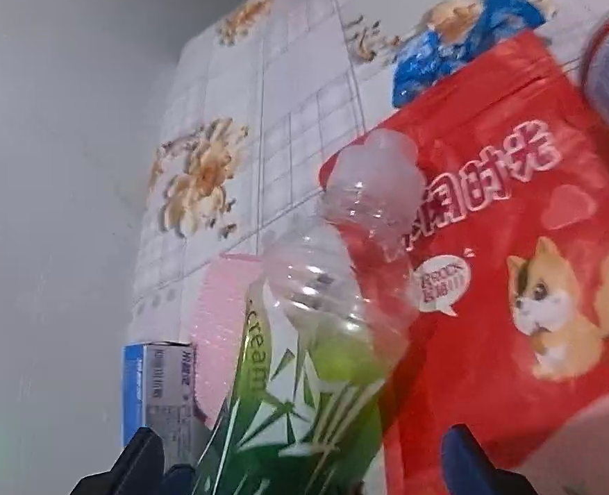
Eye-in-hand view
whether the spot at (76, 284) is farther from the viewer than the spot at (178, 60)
No.
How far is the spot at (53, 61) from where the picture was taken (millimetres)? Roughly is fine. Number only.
472
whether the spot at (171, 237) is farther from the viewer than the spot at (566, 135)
Yes.
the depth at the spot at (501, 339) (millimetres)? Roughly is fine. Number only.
139
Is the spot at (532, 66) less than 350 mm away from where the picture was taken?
Yes.
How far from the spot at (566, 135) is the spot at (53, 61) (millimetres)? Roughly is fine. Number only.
591
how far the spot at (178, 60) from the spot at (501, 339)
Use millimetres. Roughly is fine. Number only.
626
